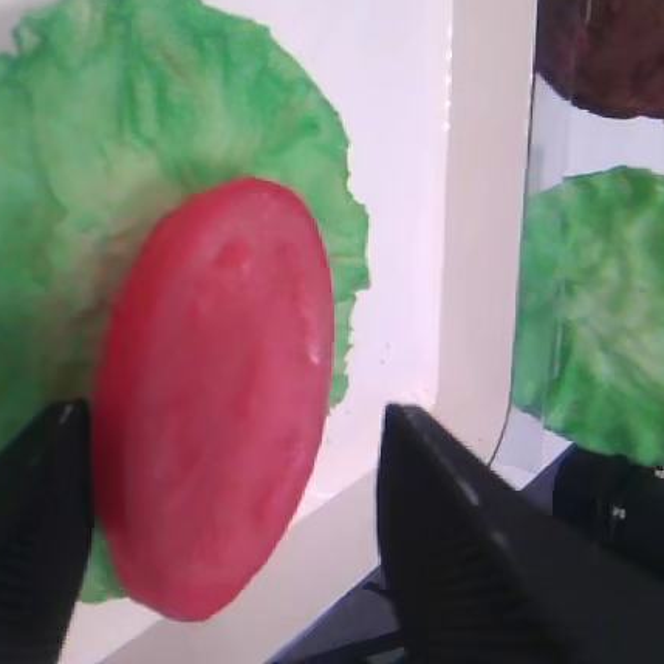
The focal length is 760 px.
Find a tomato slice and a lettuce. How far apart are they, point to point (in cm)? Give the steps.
Tomato slice: at (219, 387), depth: about 12.8 cm
Lettuce: at (47, 217), depth: about 12.9 cm
Offset across the image: about 4.1 cm
Depth offset = 12.9 - 12.8 = 0.1 cm
Total distance = sqrt(offset across the image^2 + depth offset^2) = sqrt(4.1^2 + 0.1^2) = 4.1 cm
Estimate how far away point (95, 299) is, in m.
0.139
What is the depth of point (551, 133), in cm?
27.2
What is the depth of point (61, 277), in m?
0.134
